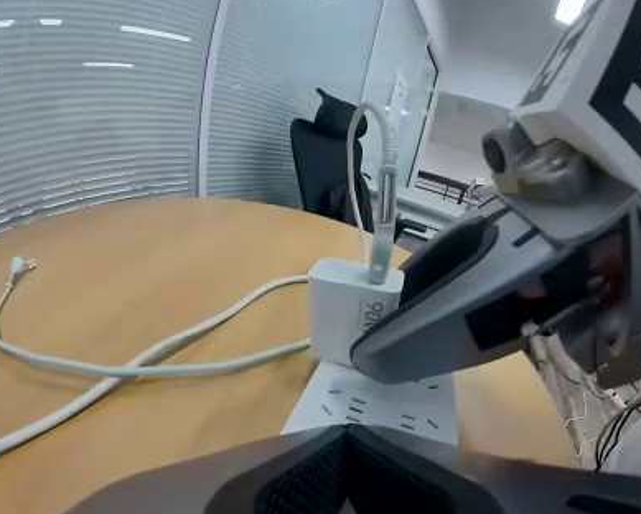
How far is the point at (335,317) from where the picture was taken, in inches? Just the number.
5
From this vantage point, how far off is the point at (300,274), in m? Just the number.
0.31
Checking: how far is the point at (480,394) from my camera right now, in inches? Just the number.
6
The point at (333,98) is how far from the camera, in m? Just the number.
0.99
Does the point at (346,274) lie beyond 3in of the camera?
Yes.
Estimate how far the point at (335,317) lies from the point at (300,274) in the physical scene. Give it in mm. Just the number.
186
